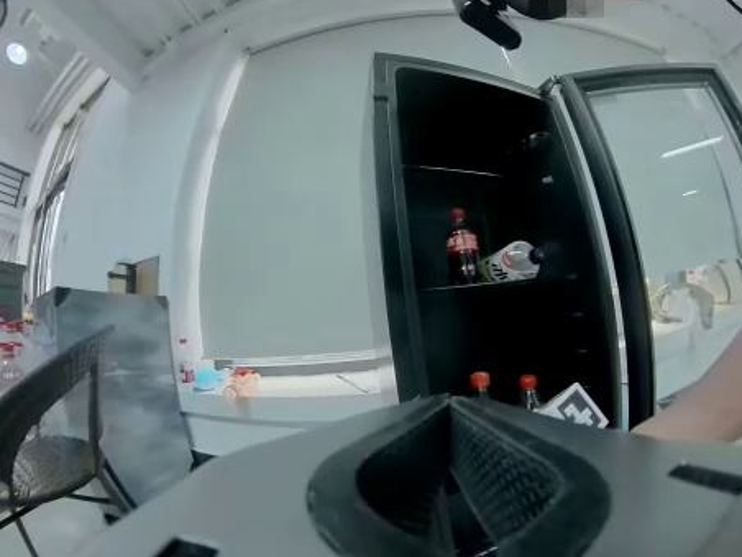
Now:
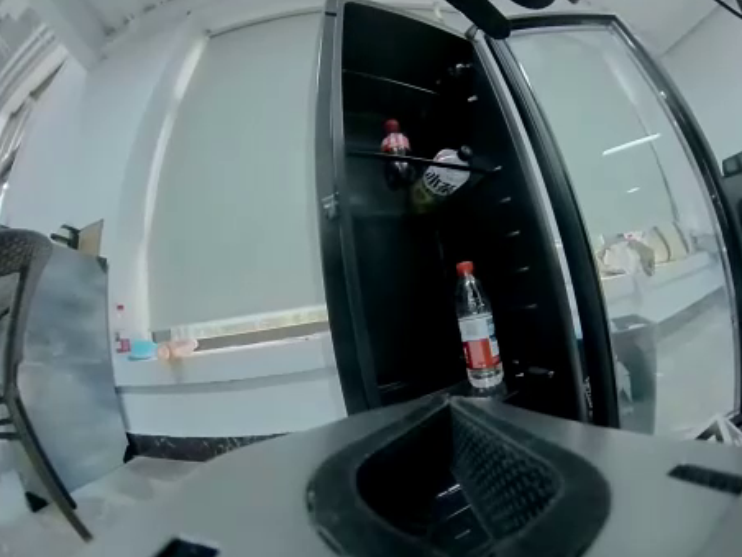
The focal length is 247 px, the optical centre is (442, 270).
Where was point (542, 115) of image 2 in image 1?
[631, 228]
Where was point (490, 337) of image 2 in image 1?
hidden
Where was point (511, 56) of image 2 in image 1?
[598, 134]
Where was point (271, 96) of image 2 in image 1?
[318, 122]
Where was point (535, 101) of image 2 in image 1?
[625, 205]
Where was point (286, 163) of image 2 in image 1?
[339, 199]
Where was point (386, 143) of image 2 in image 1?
[452, 244]
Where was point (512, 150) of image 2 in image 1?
[593, 262]
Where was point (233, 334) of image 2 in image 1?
[294, 365]
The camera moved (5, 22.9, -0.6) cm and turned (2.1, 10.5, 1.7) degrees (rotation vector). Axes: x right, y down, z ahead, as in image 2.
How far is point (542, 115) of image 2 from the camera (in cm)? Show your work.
Same point in image 1: (631, 228)
Lens distortion: too large to triangulate
Depth by eye ≈ 40.5 cm
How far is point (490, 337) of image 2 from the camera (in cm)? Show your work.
Same point in image 1: hidden, so can't triangulate
Depth by eye ≈ 42.9 cm
